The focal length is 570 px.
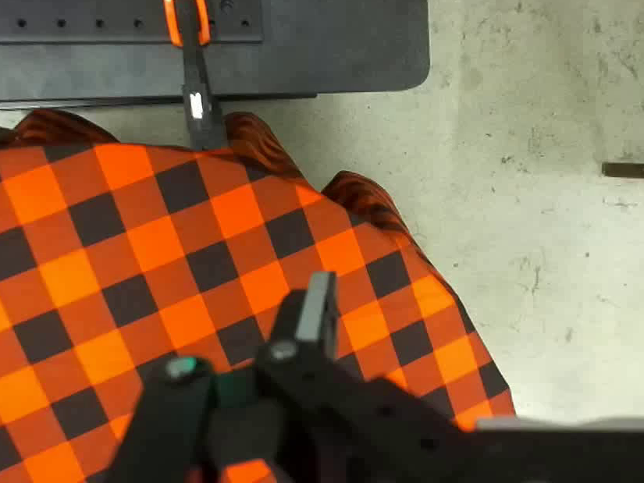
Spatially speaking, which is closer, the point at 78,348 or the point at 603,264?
the point at 78,348

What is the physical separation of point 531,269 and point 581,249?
150 millimetres

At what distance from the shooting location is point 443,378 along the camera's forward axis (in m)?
0.618

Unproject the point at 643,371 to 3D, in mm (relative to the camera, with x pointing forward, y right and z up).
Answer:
(1541, 907, -368)

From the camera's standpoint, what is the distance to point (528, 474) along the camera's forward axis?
0.074m

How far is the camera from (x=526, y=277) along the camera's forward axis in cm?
145.8

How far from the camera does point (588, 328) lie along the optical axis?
150.1 centimetres

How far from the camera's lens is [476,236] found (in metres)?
1.425

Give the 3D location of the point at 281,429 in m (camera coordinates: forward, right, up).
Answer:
(0.116, -0.008, -0.037)

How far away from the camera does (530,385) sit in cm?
150.1

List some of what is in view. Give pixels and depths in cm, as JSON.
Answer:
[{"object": "floor", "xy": [524, 180], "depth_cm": 142.0}, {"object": "table", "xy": [71, 297], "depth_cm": 56.3}]

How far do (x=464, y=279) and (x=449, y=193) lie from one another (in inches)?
8.88

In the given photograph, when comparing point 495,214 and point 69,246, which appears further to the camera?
point 495,214

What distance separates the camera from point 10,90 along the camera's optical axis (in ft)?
1.738

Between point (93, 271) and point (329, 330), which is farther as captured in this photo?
point (93, 271)

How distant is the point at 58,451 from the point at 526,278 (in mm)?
1183

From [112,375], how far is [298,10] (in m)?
0.393

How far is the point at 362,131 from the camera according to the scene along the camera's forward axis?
4.438ft
